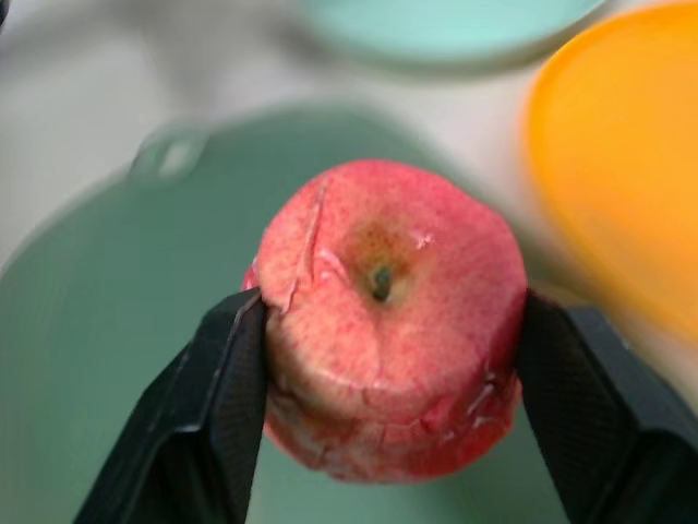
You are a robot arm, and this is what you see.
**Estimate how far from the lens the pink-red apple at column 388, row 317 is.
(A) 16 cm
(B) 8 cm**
B

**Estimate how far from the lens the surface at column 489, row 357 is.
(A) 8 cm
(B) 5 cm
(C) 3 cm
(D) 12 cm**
A

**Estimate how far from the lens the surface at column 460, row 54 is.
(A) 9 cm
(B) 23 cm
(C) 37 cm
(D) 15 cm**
B

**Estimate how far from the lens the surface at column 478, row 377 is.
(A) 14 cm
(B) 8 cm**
B

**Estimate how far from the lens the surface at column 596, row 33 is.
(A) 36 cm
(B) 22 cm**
B

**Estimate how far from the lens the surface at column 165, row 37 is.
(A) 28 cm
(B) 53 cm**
A

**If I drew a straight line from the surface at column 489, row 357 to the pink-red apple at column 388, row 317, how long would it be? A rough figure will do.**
2 cm.

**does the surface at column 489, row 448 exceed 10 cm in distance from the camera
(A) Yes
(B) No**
B

